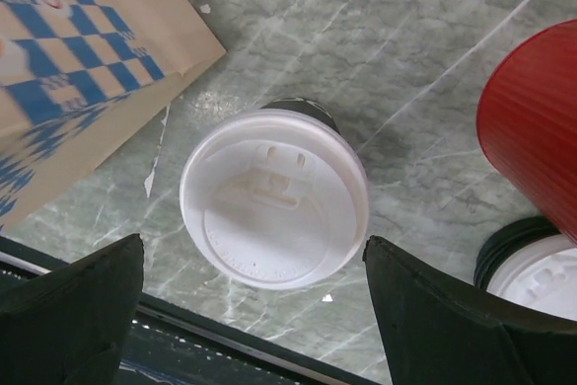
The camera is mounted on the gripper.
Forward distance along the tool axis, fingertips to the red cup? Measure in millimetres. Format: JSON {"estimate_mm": 74}
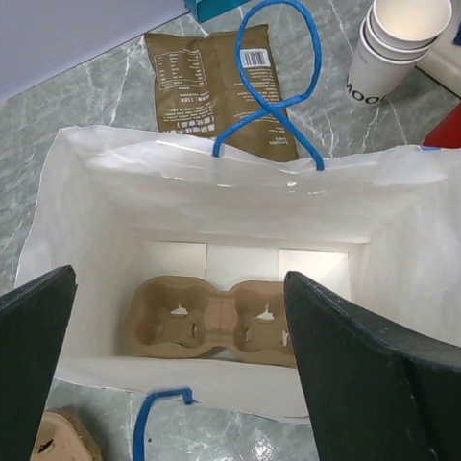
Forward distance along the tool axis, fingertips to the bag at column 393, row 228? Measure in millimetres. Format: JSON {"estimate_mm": 142}
